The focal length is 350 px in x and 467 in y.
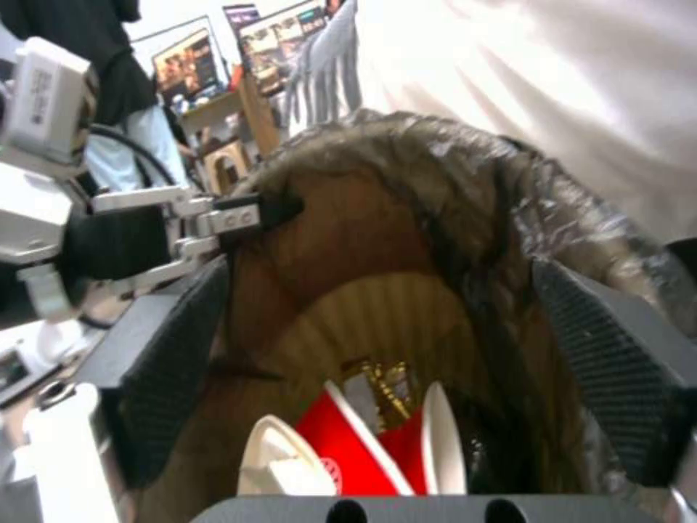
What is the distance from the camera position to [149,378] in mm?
75

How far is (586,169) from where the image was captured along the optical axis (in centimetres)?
26.5

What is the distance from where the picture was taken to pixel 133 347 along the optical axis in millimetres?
75

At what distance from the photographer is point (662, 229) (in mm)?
239

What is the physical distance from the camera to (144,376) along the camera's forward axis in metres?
0.07

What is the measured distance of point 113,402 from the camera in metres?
0.07

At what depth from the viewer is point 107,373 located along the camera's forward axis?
0.227 ft

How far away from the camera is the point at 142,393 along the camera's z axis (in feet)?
0.24

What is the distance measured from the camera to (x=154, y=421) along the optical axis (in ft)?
0.25
